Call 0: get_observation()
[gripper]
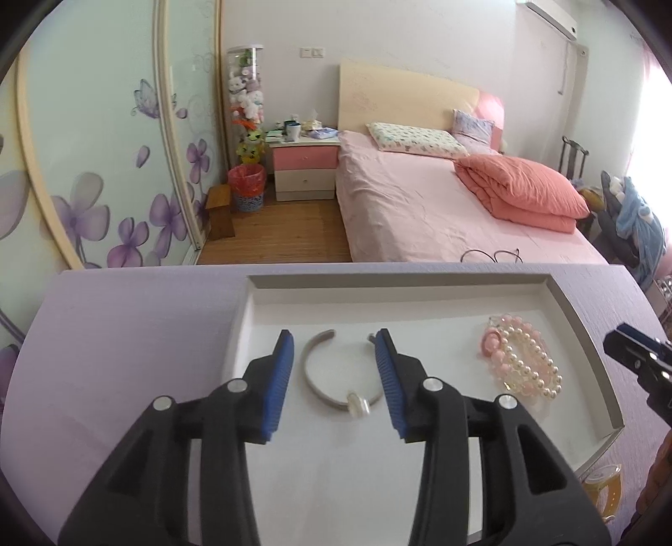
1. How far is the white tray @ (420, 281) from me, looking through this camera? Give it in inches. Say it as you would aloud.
Nine inches.
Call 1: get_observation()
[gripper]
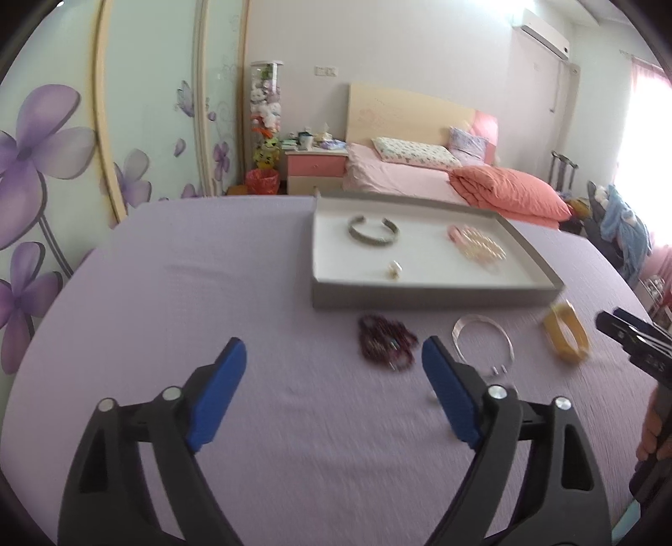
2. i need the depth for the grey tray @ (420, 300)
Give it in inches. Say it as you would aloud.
Nine inches.
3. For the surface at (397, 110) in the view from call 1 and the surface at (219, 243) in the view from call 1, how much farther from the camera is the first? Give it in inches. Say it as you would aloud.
Fifty-nine inches.
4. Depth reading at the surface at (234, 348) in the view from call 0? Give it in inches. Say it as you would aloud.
Six inches.
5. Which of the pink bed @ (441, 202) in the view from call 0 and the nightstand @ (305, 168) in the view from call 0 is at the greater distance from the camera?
The nightstand.
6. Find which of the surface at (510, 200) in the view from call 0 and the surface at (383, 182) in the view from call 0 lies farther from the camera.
The surface at (383, 182) in the view from call 0.
